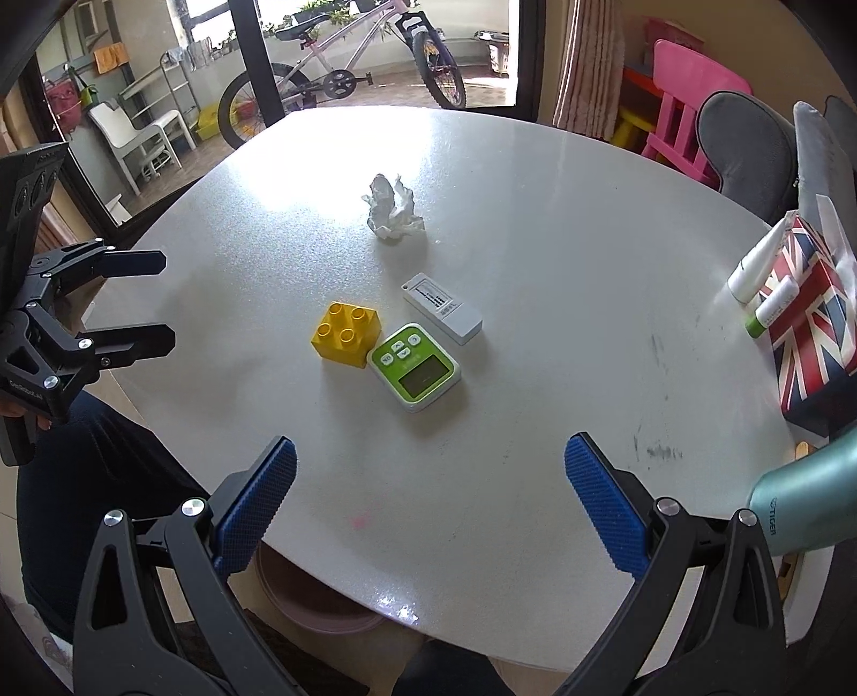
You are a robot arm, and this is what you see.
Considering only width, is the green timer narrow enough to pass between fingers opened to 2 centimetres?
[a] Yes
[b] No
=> b
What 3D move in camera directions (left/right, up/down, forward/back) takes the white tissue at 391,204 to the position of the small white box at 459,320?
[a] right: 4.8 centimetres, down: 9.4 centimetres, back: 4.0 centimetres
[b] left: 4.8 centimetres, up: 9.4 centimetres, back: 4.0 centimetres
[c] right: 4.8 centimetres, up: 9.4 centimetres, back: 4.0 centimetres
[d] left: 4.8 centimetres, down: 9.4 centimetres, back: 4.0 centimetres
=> a
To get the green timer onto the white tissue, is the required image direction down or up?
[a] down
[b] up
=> b
